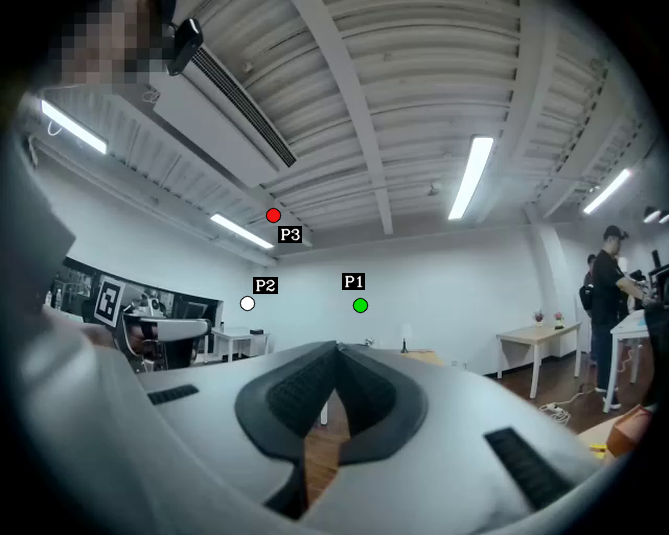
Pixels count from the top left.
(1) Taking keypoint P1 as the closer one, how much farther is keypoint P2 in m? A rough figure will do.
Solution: 0.9
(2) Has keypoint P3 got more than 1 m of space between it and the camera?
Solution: yes
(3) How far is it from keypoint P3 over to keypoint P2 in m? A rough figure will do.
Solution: 2.3
